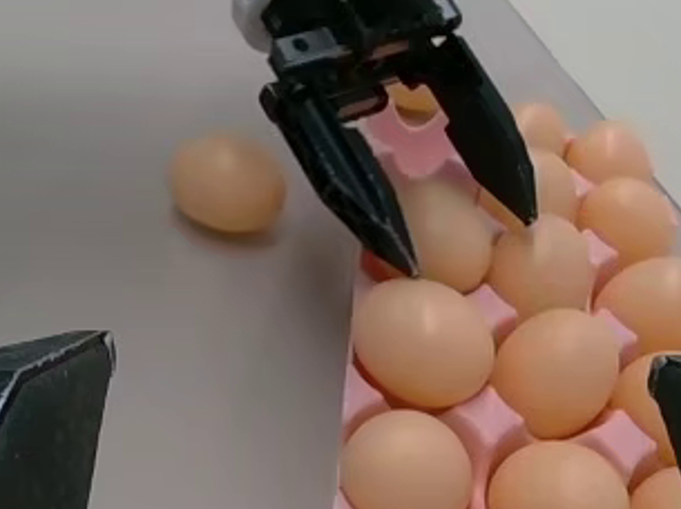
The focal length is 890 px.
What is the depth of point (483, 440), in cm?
27.5
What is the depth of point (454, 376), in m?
0.276
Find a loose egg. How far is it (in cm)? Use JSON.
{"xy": [224, 181], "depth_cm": 34.3}
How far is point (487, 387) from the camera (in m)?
0.287
